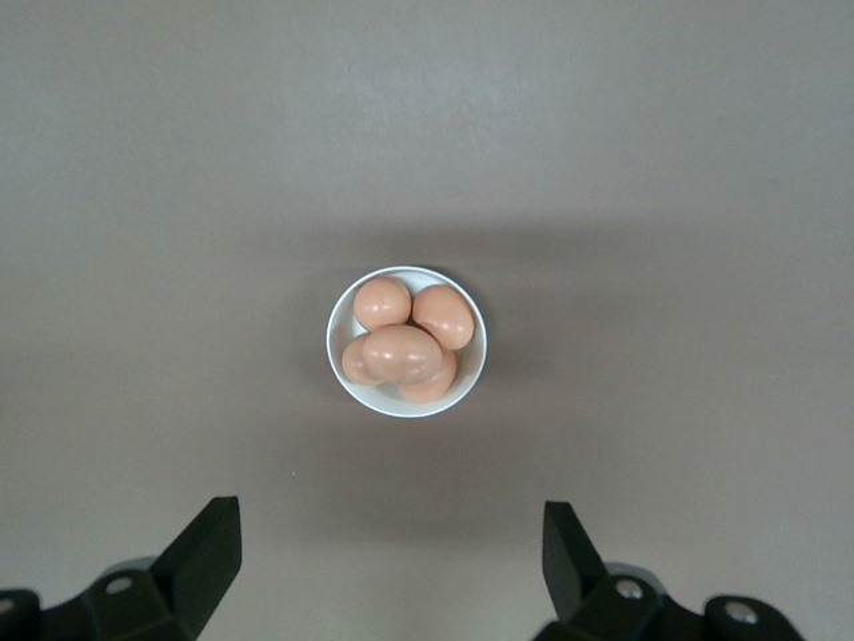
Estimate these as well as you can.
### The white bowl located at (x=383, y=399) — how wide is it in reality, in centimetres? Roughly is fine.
12 centimetres

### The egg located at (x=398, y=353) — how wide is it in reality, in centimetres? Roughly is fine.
6 centimetres

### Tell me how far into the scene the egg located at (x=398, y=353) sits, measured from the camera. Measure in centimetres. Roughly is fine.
36 centimetres

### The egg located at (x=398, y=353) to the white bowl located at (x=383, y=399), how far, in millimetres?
66 millimetres

